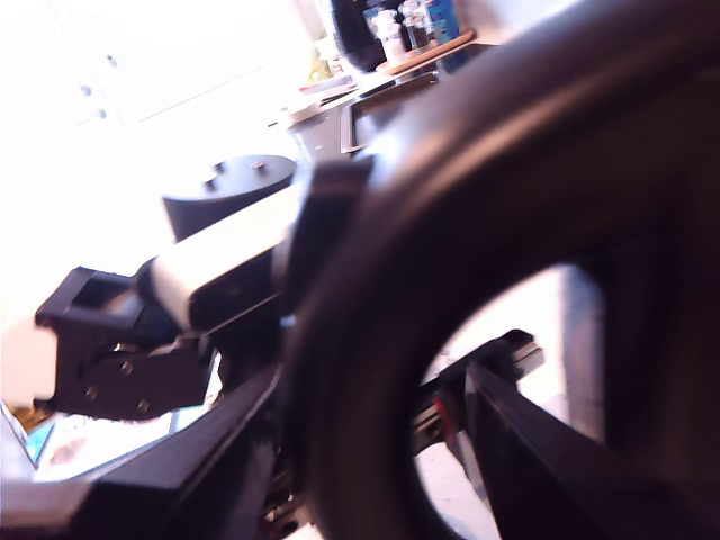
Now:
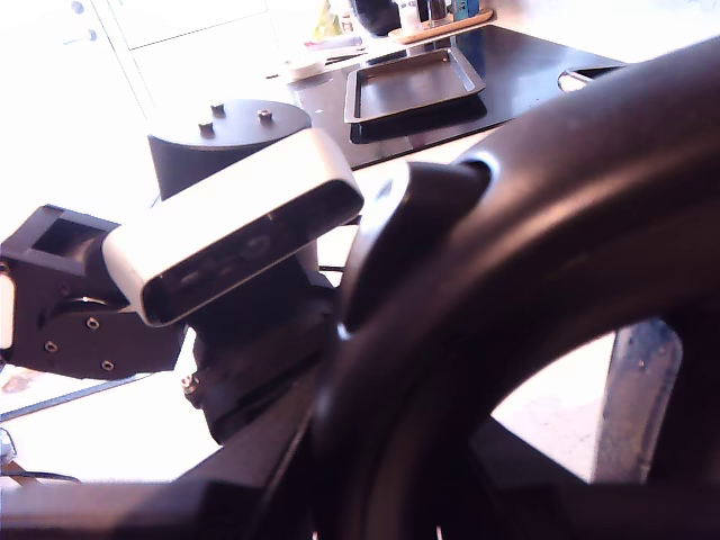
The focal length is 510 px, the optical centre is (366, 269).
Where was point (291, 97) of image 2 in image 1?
[293, 139]
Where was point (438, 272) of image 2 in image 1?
moved
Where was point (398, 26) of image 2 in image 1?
[384, 59]
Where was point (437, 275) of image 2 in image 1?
moved
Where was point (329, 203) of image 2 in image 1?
moved
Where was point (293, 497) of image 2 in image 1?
on the gripper
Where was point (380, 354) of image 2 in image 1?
moved
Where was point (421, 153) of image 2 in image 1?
hidden
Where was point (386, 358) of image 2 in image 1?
moved
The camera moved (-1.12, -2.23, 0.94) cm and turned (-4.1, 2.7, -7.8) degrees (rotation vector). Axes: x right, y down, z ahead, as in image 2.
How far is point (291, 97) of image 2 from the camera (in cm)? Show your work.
In image 1: (293, 139)
Lens distortion: small
Without the rotation = (293, 139) rotated by (4.1, -2.7, 7.8) degrees = (288, 88)
Shift in y = 88 - 97 = -9 px, too small to triangulate
Estimated depth ≈ 104.1 cm
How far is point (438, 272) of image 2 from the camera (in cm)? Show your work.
In image 1: it moved, so can't triangulate
Estimated depth ≈ 7.2 cm
